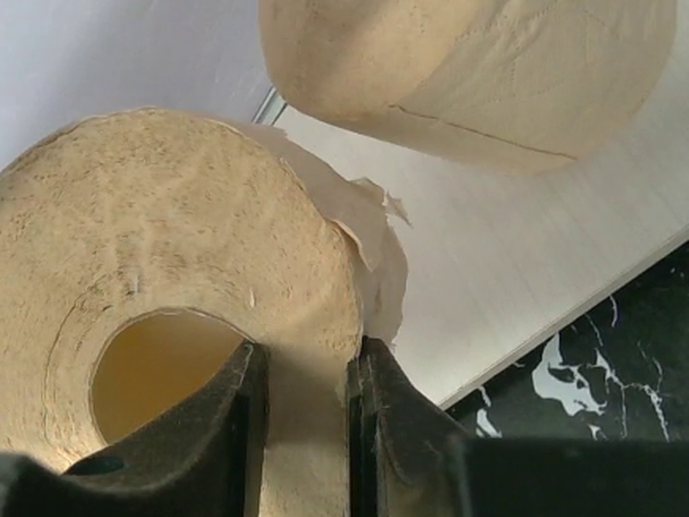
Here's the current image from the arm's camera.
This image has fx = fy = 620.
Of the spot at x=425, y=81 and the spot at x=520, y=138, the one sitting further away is the spot at x=520, y=138.
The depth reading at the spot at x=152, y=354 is 137 mm.
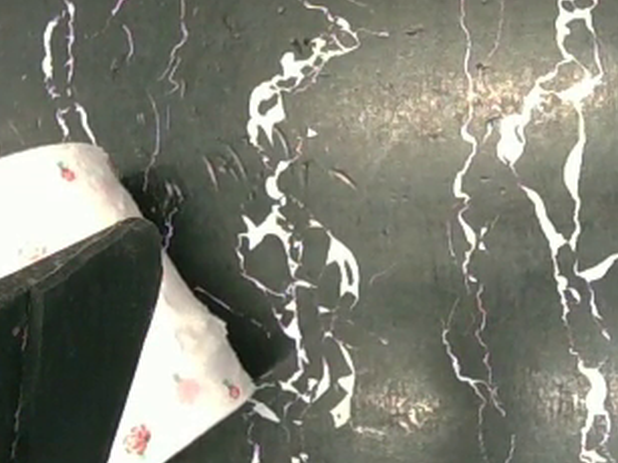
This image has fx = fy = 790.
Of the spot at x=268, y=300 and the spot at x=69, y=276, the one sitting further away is the spot at x=268, y=300.
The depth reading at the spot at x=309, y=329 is 345 mm.
